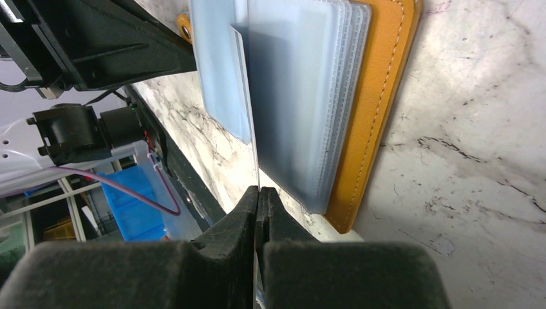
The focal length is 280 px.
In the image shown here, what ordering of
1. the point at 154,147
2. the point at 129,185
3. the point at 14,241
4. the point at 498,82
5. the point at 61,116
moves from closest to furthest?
1. the point at 498,82
2. the point at 61,116
3. the point at 154,147
4. the point at 129,185
5. the point at 14,241

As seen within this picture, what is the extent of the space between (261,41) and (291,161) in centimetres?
5.6

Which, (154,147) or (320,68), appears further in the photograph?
(154,147)

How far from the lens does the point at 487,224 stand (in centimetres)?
8.4

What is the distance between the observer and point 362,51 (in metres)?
0.091

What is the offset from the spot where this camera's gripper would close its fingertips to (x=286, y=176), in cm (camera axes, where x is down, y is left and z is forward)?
(-0.9, -1.2, -1.0)

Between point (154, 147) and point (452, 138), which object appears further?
point (154, 147)

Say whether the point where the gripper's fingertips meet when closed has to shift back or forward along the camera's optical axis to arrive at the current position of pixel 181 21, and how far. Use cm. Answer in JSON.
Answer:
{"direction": "forward", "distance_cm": 4.3}

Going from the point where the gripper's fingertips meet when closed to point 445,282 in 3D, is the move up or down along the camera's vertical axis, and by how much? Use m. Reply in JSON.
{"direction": "down", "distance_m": 0.029}

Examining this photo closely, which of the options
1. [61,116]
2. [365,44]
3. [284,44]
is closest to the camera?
[365,44]

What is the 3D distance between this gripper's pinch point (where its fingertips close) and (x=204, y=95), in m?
0.091

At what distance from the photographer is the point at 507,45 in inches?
2.61

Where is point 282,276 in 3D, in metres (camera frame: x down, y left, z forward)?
(0.013, -0.001, 0.031)

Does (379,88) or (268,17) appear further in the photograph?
(268,17)

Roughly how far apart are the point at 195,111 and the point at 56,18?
122mm

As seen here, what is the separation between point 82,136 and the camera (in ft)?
1.351

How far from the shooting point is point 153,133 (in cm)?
43.9

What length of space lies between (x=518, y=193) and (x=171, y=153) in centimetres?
41.8

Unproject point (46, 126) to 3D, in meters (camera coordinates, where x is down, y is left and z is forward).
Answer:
(-0.043, 0.325, 0.392)

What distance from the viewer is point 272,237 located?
79 mm

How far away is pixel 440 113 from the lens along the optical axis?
8.4 centimetres

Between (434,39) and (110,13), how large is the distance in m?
0.182

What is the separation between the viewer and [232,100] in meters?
0.170

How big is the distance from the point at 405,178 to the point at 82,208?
2888 mm

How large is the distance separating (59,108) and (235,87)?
38.4 cm

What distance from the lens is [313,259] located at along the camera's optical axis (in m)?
0.032

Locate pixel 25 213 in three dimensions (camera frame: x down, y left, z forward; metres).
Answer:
(0.469, 2.055, 2.270)
